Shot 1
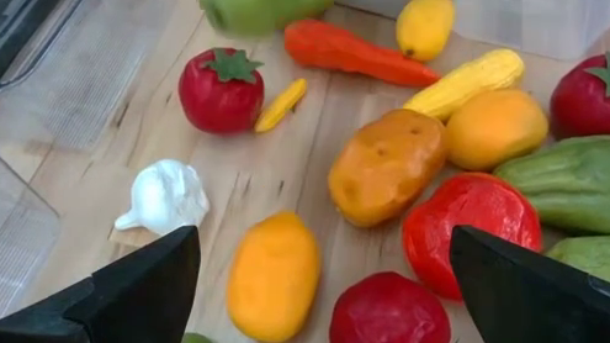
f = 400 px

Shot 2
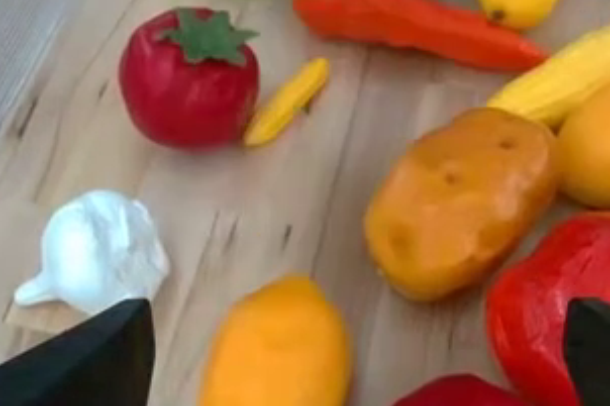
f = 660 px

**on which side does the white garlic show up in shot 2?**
left

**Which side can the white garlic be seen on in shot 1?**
left

